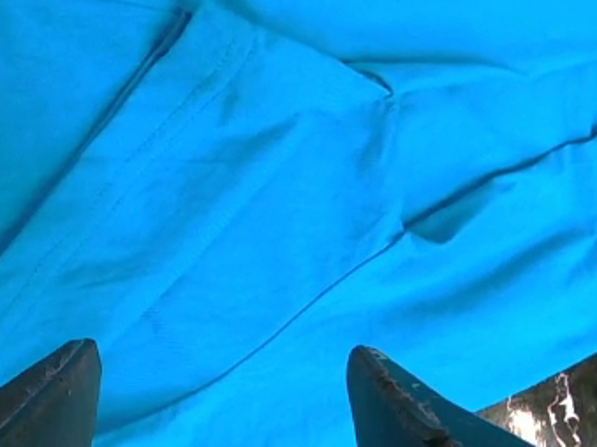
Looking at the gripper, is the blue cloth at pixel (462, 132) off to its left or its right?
Right

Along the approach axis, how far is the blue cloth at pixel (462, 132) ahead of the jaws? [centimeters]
15.0 centimeters

